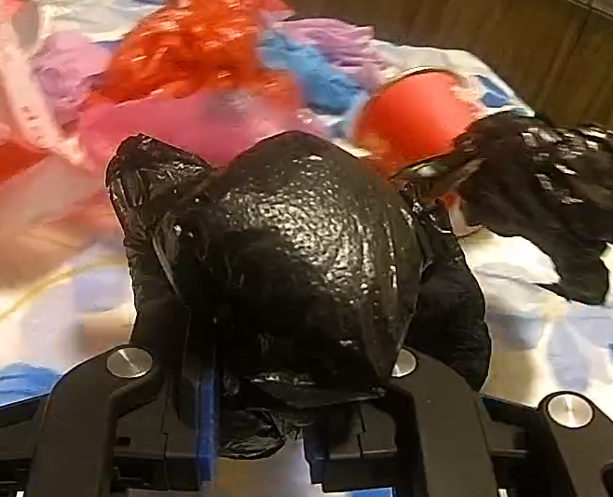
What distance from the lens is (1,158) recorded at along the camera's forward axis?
16.5 centimetres

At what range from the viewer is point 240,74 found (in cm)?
33.3

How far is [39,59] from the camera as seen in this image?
27.3cm

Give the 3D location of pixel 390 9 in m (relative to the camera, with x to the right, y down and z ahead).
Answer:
(0.156, -0.418, 0.954)

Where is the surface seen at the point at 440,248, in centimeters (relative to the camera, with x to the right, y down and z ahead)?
(2.9, 0.1, 12.3)

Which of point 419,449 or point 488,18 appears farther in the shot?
point 488,18

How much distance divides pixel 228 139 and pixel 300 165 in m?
0.135

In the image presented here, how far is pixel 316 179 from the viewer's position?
0.281 feet

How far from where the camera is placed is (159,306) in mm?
95

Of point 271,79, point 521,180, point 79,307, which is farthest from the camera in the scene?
point 271,79

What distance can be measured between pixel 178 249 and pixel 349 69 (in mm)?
341

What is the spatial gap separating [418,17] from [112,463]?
1.006 metres

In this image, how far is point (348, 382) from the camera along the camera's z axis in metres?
0.078

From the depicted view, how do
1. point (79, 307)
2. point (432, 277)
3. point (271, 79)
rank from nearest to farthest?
point (432, 277) < point (79, 307) < point (271, 79)

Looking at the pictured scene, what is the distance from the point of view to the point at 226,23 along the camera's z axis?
32.8 centimetres

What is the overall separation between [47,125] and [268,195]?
0.210 meters

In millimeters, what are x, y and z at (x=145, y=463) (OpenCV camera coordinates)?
(-21, 30, 72)

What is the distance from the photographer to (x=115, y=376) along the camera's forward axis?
80 millimetres

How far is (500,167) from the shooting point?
18.6cm

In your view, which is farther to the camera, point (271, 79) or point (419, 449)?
point (271, 79)

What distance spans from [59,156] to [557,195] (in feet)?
0.535

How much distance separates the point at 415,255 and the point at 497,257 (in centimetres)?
24.3

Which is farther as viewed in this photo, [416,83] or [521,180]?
[416,83]
